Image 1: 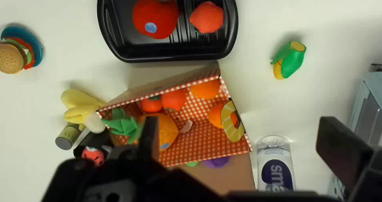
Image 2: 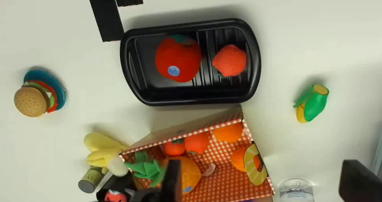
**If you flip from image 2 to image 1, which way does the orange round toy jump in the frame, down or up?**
Up

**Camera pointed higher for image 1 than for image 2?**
No

